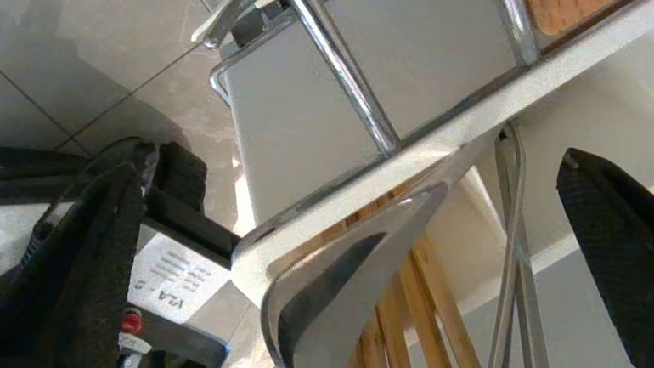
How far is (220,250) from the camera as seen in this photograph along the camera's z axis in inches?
23.89

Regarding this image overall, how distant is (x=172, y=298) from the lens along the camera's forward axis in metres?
0.60

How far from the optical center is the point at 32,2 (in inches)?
25.46

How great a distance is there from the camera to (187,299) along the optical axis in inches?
23.84

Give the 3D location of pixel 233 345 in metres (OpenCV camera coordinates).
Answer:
(-0.116, 0.199, 0.670)

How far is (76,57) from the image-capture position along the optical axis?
2.278ft

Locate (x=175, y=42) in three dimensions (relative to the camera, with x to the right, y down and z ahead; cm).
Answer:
(-20.0, -18.4, 72.5)

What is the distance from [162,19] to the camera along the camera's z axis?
27.77 inches

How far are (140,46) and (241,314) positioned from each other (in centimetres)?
36.8

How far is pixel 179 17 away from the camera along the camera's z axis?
709 mm

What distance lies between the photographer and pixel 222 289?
0.61 metres

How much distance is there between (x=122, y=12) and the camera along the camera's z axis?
0.69m

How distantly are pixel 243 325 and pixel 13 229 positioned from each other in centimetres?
27.4

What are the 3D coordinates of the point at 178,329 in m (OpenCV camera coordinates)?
(-0.173, 0.169, 0.630)
